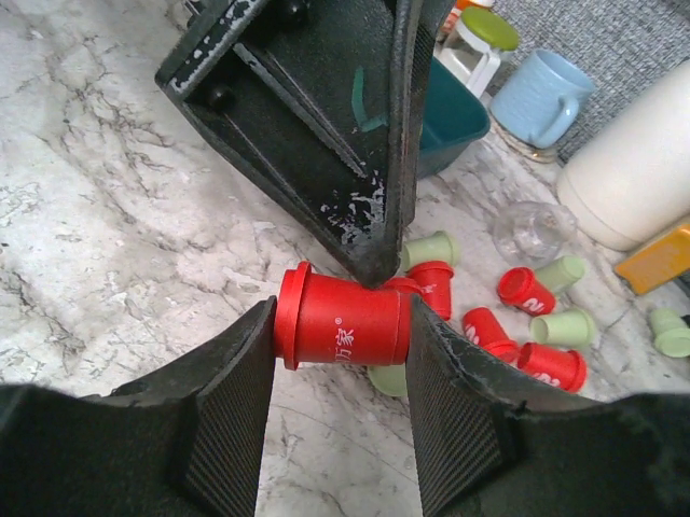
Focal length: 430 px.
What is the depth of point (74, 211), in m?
0.278
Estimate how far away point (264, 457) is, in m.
0.239
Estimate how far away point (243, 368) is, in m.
0.095
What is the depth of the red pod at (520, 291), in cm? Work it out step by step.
Real size ≈ 4.7 cm
Edges: (505, 273), (541, 314)
Size in the image = √((541 − 505)² + (314 − 273)²) = 55 px
Depth = focal length × real size / size in the image = 430 × 4.7 / 55 = 36.7 cm
